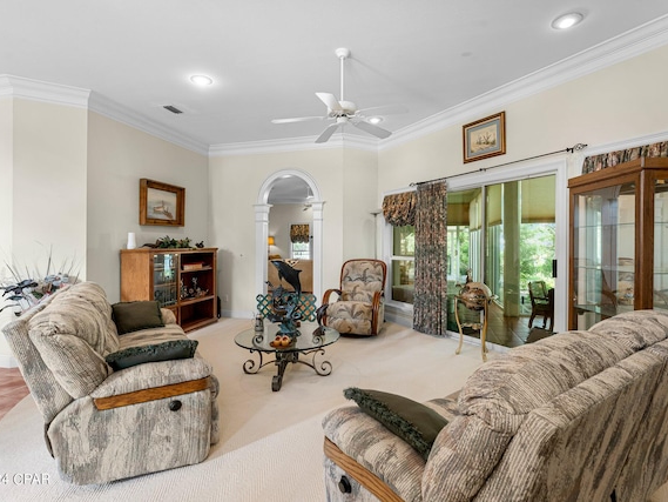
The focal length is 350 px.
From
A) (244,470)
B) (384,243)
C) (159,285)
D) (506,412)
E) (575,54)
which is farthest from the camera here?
(384,243)

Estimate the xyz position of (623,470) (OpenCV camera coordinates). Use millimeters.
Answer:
(1069, 810, 1262)

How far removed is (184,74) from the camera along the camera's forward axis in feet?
11.7

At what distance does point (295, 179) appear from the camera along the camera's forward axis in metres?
8.12

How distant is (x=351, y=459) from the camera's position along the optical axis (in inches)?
50.5

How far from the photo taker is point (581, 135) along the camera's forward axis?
10.5 ft

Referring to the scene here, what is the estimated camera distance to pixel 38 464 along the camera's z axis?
211 centimetres

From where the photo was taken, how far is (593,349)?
1078 mm

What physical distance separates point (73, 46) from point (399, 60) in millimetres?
2873

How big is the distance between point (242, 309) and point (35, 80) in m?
3.94

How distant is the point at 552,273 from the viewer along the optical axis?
11.8 feet

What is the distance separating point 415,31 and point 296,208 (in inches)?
352

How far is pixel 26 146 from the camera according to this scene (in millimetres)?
3718

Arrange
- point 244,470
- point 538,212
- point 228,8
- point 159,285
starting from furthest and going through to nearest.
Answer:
point 159,285 → point 538,212 → point 228,8 → point 244,470

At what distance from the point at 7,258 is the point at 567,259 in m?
5.63

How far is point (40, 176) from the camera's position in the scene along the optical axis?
3.77 m

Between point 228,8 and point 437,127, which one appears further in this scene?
point 437,127

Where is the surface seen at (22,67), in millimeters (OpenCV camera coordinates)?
(-2981, -1755, 3417)

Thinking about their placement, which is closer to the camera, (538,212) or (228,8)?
(228,8)

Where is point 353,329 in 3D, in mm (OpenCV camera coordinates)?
(270, 1052, 4655)

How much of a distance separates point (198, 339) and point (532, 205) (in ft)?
14.6

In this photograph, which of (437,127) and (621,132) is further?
(437,127)

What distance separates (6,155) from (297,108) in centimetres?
312
